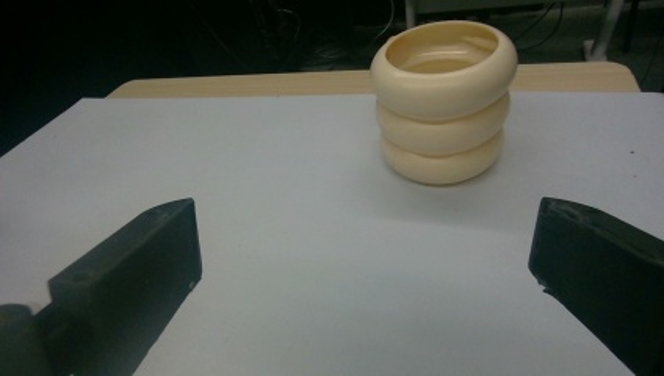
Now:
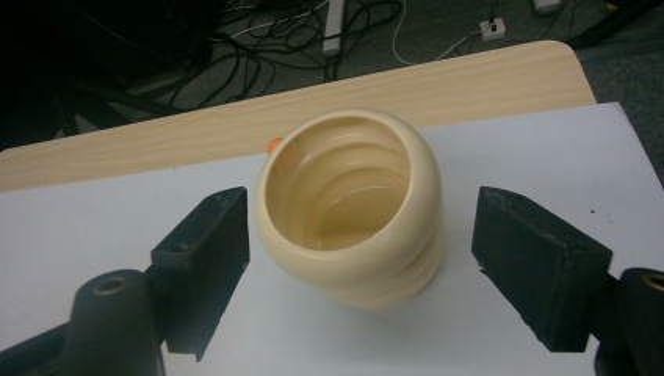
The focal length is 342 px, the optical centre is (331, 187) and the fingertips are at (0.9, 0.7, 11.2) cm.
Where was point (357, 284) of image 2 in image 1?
[438, 111]
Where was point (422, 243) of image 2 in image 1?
[494, 94]
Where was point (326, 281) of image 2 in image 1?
[413, 98]
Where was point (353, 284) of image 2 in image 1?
[437, 107]
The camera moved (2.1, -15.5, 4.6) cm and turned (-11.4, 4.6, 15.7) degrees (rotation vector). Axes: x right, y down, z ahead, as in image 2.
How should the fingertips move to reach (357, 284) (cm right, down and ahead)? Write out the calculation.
Match in image 1: (438, 111)
Lens distortion: small
Corrected for the turn = (438, 111) rotated by (11.4, -4.6, -15.7) degrees = (380, 14)
Parallax in y = 14 - 284 = -270 px
Pixels from centre = 14 - 187 = -173 px
Depth = (focal length * move down - pixels from centre * move ahead) / parallax = (342 * (-15.5) - (-173) * 4.6) / (-270) = (-5301 - (-795.8)) / (-270) = -4505.2 / (-270) = 16.7 cm
Right of the camera = (x - centre x) * depth / focal length = (357 - 331) * 16.7 / 342 = 1.3 cm
Down from the camera = (y - centre y) * depth / focal length = (284 - 187) * 16.7 / 342 = 4.7 cm
From the fingertips = (right, down, depth) - fingertips = (1.3, 4.7, 16.7) - (0.9, 0.7, 11.2) = (0.4, 4.0, 5.5) cm
Would the fingertips close on that exact spot? no
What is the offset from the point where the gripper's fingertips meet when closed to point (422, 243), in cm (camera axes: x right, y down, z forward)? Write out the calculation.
Match in image 1: (494, 94)
Lens distortion: small
Corrected for the turn = (494, 94) rotated by (11.4, -4.6, -15.7) degrees = (433, -20)
Parallax in y = -20 - 243 = -263 px
Pixels from centre = -20 - 187 = -207 px
Depth = (focal length * move down - pixels from centre * move ahead) / parallax = (342 * (-15.5) - (-207) * 4.6) / (-263) = (-5301 - (-952.2)) / (-263) = -4348.8 / (-263) = 16.5 cm
Right of the camera = (x - centre x) * depth / focal length = (422 - 331) * 16.5 / 342 = 4.4 cm
Down from the camera = (y - centre y) * depth / focal length = (243 - 187) * 16.5 / 342 = 2.7 cm
From the fingertips = (right, down, depth) - fingertips = (4.4, 2.7, 16.5) - (0.9, 0.7, 11.2) = (3.5, 2.0, 5.3) cm
Would the fingertips close on that exact spot? no
